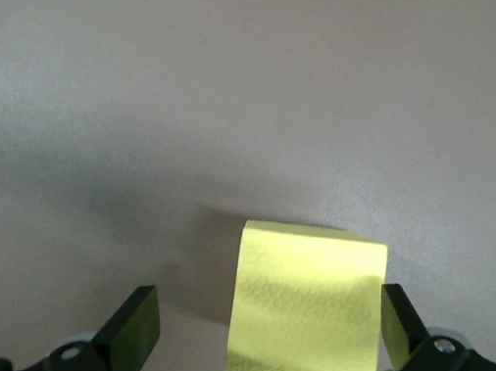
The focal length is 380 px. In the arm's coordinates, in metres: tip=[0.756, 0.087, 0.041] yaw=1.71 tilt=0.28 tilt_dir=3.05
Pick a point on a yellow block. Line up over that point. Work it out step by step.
Yellow block: pixel (307, 302)
Going straight down, the gripper lands at: (270, 290)
Gap right in the picture ≈ 0.014 m
Gap up in the picture ≈ -0.001 m
Picture right, in the arm's axes = (cos(yaw), sin(yaw)) = (cos(1.71), sin(1.71)) = (-0.139, 0.990)
Picture up, in the arm's axes = (-sin(yaw), cos(yaw)) = (-0.990, -0.139)
Move = gap right · picture right + gap up · picture up = 0.014 · (-0.139, 0.990) + (-0.001) · (-0.990, -0.139) = (-0.001, 0.014) m
Goal = tip + move = (0.756, 0.087) + (-0.001, 0.014) = (0.755, 0.101) m
Distance to move = √((-0.001)² + 0.014²) = 0.014 m
Lined up before the move (within 0.02 m)? 0.014 < 0.02, so yes
